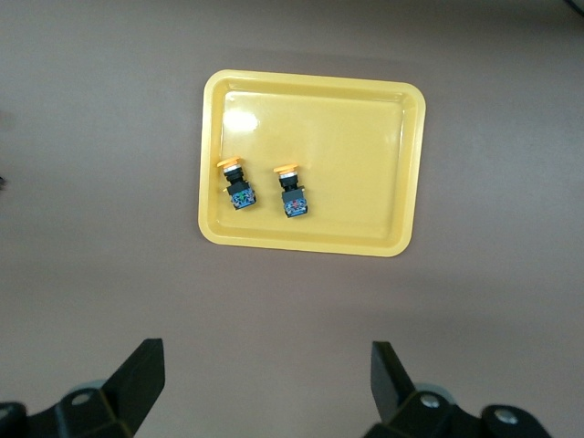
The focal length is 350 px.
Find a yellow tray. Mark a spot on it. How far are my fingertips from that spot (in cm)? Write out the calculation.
Where the fingertips would meet: pixel (271, 349), depth: about 16.4 cm
Yellow tray: pixel (349, 131), depth: about 56.0 cm
Forward = object depth - fingertip depth = 56.0 - 16.4 = 39.6 cm
Right of the fingertips: about 9.9 cm
Down from the fingertips: about -20.0 cm
Straight-line distance = sqrt(forward^2 + right^2 + down^2) = sqrt(39.6^2 + 9.9^2 + (-20.0)^2) = 45.5 cm
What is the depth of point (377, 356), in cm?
13.6
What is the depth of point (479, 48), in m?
0.541
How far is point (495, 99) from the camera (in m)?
0.550
